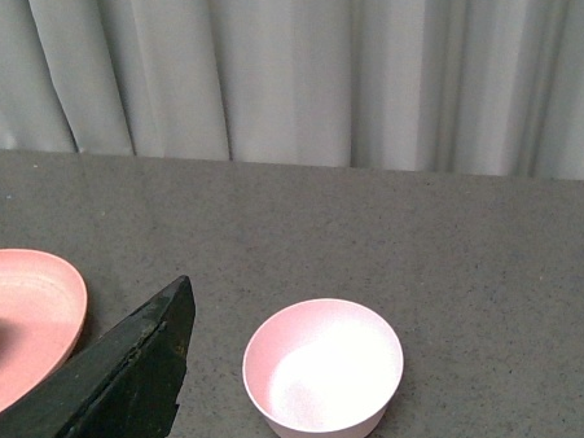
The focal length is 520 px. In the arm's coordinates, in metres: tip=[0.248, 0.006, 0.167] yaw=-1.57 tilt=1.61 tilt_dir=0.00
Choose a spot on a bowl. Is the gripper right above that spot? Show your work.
Bowl: pixel (323, 372)
Where the gripper would land: below the picture
Offset right in the picture ~ -0.037 m
Offset up in the picture ~ 0.221 m
Picture right, in the arm's axes = (cos(yaw), sin(yaw)) = (cos(-1.57), sin(-1.57)) = (0.001, -1.000)
Picture up, in the arm's axes = (-sin(yaw), cos(yaw)) = (1.000, 0.001)
Move = offset right * picture right + offset up * picture up = -0.037 * (0.001, -1.000) + 0.221 * (1.000, 0.001) = (0.221, 0.037) m
Target = tip + move = (0.248, 0.006) + (0.221, 0.037) = (0.469, 0.043) m
Length of the move = sqrt(0.221**2 + 0.037**2) = 0.224 m
Lined up (within 0.02 m)? 0.224 >= 0.02, so no
